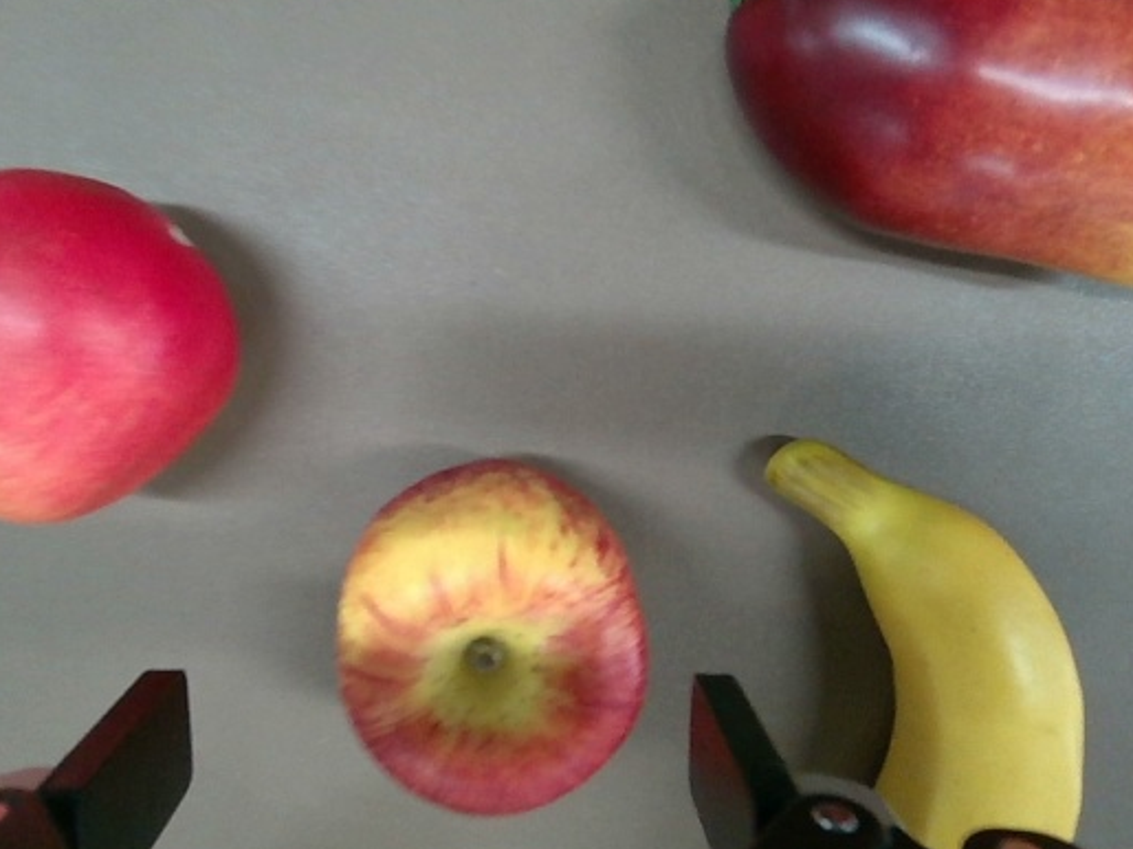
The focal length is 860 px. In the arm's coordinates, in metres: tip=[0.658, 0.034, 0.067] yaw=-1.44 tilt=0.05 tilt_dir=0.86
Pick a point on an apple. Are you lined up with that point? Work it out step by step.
Apple: at (487, 632)
Where the gripper would land: (443, 704)
Offset right in the image ≈ 0.009 m
Offset up in the image ≈ 0.014 m
Image right, in the arm's axes = (cos(yaw), sin(yaw)) = (cos(-1.44), sin(-1.44)) = (0.130, -0.991)
Image up, in the arm's axes = (-sin(yaw), cos(yaw)) = (0.991, 0.130)
Move = offset right * image right + offset up * image up = 0.009 * (0.130, -0.991) + 0.014 * (0.991, 0.130) = (0.015, -0.007) m
New position = tip + move = (0.658, 0.034) + (0.015, -0.007) = (0.673, 0.027) m
Length of the move = sqrt(0.015^2 + (-0.007)^2) = 0.017 m
Lined up (within 0.02 m)? 0.017 < 0.02, so yes
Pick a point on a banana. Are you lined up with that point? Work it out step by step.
Banana: at (971, 663)
Where the gripper would land: (443, 704)
Offset right in the image ≈ 0.120 m
Offset up in the image ≈ -0.005 m, ignoring height (the point only appears above the landing spot because of the viewpoint)
Image right, in the arm's axes = (cos(yaw), sin(yaw)) = (cos(-1.44), sin(-1.44)) = (0.130, -0.991)
Image up, in the arm's axes = (-sin(yaw), cos(yaw)) = (0.991, 0.130)
Move = offset right * image right + offset up * image up = 0.120 * (0.130, -0.991) + (-0.005) * (0.991, 0.130) = (0.011, -0.120) m
New position = tip + move = (0.658, 0.034) + (0.011, -0.120) = (0.669, -0.086) m
Length of the move = sqrt(0.011^2 + (-0.120)^2) = 0.121 m
Lined up (within 0.02 m)? 0.121 >= 0.02, so no
